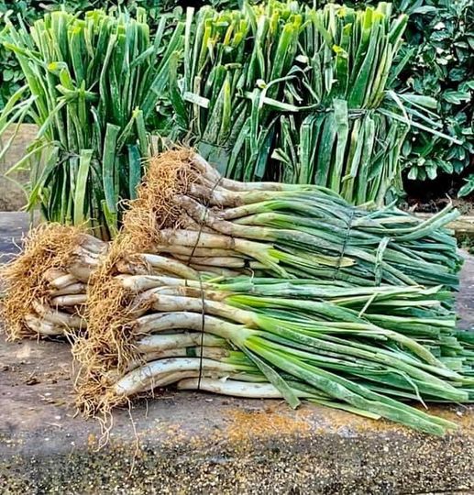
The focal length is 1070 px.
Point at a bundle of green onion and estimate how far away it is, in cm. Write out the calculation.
Position in the image: (274, 298)
Edges: (93, 276), (469, 342)
Size in pixels = √((469 - 93)² + (342 - 276)²) = 382 px
Actual size ≈ 51.7 cm
Distance = focal length · actual size / size in pixels = 1070 · 51.7 / 382 = 144.8 cm
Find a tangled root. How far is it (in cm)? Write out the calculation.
Position in the image: (105, 335)
Edges: (94, 416), (120, 235)
Size in pixels = √((120 - 94)² + (416 - 235)²) = 183 px
Actual size ≈ 23.6 cm
Distance = focal length · actual size / size in pixels = 1070 · 23.6 / 183 = 138.0 cm
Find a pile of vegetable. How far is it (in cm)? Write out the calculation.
Position in the image: (283, 229)
Edges: (135, 202), (459, 259)
Size in pixels = √((459 - 135)² + (259 - 202)²) = 329 px
Actual size ≈ 46.2 cm
Distance = focal length · actual size / size in pixels = 1070 · 46.2 / 329 = 150.3 cm
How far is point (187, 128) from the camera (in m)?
1.660
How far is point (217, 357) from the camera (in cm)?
143.0
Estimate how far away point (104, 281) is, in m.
1.433
